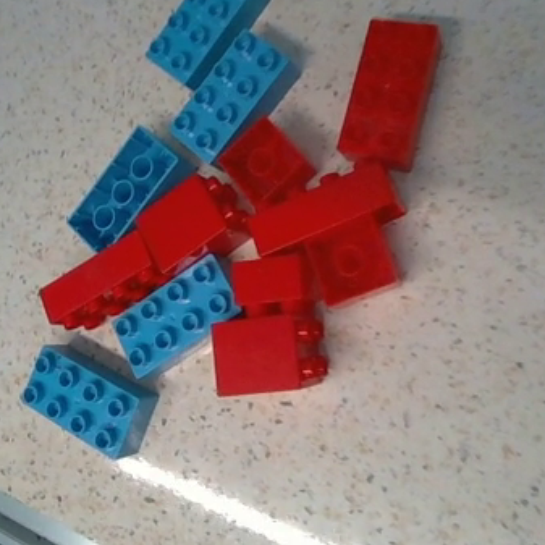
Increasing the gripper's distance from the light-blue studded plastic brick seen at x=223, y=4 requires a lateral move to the right.
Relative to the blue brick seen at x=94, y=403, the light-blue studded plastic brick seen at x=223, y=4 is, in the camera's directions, 2.4 inches right, 7.7 inches up and 0.4 inches forward.
